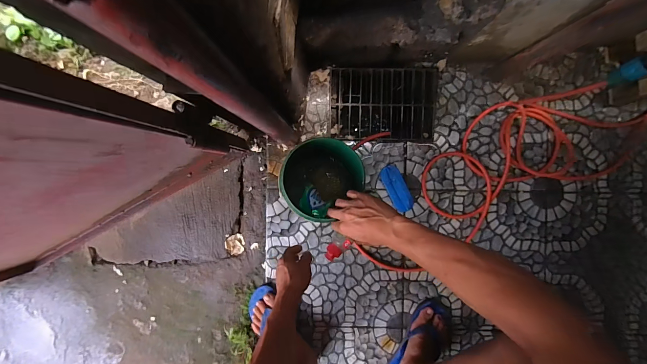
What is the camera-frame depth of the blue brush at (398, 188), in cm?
82.3
